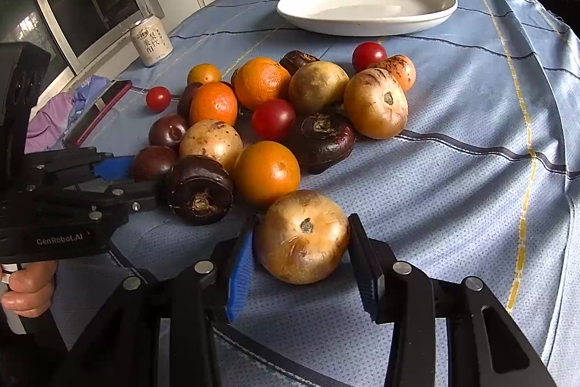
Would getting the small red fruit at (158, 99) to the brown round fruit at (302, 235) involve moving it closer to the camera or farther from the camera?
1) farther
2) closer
2
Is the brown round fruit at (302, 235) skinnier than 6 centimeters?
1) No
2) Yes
2
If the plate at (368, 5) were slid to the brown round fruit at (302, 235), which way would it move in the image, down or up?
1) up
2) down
2
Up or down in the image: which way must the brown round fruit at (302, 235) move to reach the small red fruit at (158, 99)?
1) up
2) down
1
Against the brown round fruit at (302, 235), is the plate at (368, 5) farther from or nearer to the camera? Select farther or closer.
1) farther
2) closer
1
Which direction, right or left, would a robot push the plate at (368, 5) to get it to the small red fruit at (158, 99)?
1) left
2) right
1
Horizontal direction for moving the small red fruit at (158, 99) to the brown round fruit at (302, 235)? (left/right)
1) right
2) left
1
